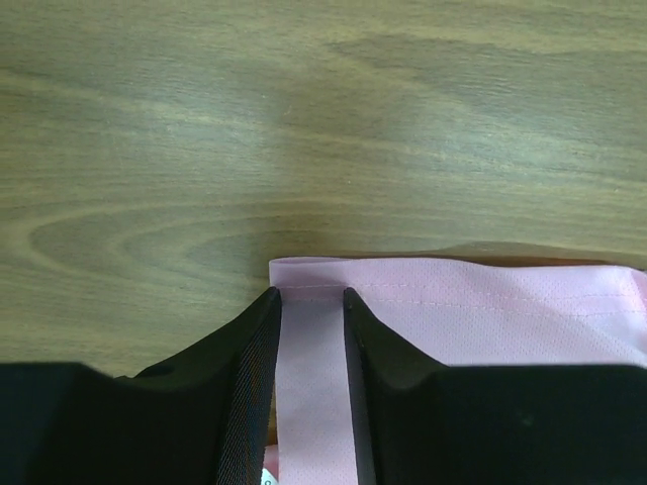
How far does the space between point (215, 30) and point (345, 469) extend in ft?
0.59

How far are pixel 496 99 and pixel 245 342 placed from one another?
116 millimetres

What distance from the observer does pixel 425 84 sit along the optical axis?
134 mm

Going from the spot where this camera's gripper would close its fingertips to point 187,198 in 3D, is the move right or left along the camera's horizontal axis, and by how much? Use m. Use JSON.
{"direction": "left", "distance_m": 0.043}

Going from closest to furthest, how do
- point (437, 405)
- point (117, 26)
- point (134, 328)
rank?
point (437, 405) < point (117, 26) < point (134, 328)

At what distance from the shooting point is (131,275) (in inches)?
5.86

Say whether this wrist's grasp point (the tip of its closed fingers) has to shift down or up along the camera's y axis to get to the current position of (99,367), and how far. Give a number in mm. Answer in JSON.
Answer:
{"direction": "down", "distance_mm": 30}

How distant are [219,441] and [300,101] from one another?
10.7 cm

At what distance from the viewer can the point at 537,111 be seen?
0.14m

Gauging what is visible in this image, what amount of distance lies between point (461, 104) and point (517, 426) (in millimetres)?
127

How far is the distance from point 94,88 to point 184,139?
0.108 feet

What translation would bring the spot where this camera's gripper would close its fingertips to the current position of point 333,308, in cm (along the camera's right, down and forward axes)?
(0.9, 0.5, 0.7)

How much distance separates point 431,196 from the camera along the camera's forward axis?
0.475 feet

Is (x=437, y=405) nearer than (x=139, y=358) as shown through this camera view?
Yes

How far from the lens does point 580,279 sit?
0.15 m

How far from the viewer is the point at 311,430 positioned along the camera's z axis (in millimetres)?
170

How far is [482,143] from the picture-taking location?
14.0 cm

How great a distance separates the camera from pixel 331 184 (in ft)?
0.47

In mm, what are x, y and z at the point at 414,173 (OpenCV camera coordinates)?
(32, -27, 142)

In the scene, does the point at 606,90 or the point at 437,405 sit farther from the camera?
the point at 606,90

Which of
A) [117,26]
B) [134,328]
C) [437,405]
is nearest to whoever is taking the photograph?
[437,405]

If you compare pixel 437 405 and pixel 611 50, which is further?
pixel 611 50

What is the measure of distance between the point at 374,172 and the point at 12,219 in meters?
0.13

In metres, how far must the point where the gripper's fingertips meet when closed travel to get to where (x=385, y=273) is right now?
0.03

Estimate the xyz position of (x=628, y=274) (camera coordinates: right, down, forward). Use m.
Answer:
(0.119, 0.011, 0.154)

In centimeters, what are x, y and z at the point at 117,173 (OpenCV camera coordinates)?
(-7.3, -2.6, 13.8)

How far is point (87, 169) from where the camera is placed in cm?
13.7
